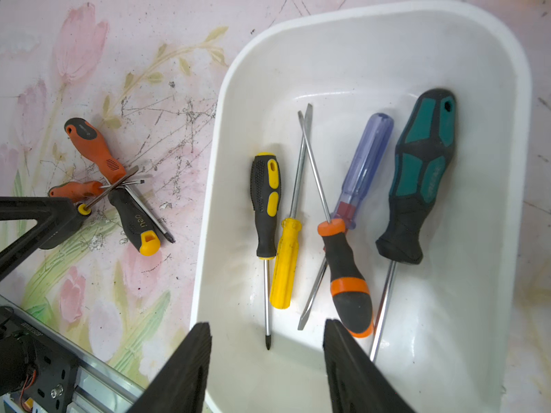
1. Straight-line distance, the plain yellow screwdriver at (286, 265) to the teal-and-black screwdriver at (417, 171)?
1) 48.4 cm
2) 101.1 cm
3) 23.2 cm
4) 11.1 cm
4
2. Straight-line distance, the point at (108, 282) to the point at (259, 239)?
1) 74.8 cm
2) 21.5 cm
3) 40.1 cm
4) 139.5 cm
2
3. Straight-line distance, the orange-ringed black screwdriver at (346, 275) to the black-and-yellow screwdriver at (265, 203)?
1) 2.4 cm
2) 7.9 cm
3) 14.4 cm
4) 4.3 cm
2
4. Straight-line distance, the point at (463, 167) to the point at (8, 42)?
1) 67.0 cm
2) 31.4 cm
1
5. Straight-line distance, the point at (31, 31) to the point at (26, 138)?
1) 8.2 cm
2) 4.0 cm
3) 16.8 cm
3
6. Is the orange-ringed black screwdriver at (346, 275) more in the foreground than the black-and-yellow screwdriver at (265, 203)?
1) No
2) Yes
2
